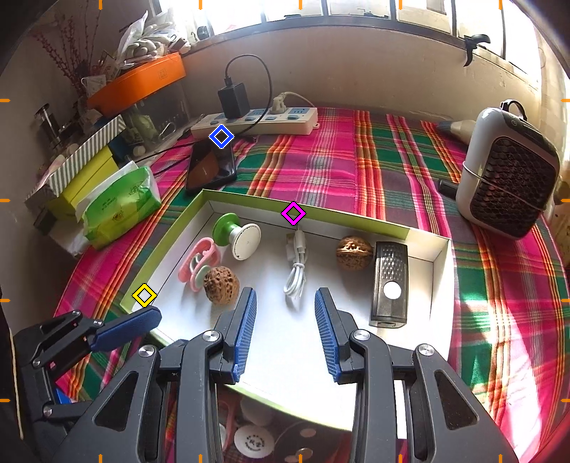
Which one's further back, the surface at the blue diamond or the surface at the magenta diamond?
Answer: the surface at the blue diamond
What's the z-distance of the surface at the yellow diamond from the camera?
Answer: 168 millimeters
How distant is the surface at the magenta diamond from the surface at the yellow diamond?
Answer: 158 millimeters
